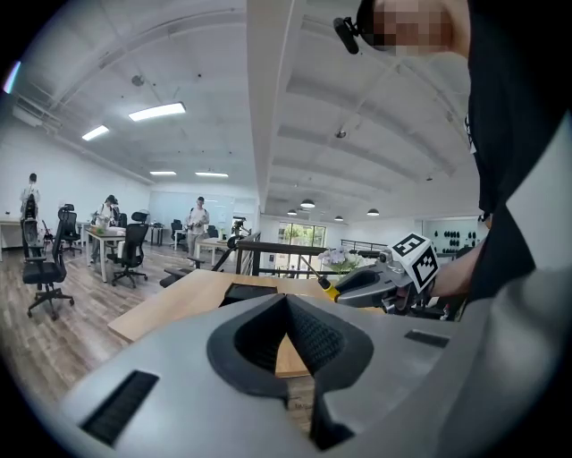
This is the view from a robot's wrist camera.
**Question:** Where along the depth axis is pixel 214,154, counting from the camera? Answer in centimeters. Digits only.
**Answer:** 429.7

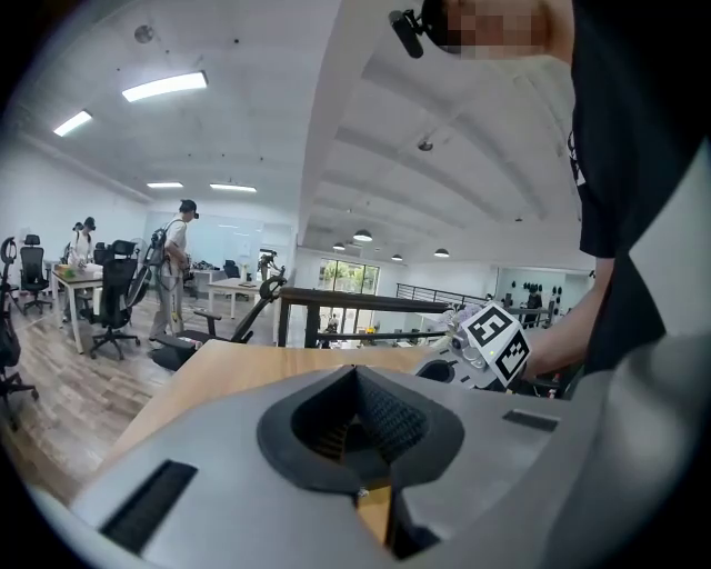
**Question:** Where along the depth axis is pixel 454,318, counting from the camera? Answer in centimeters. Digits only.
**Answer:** 53.4

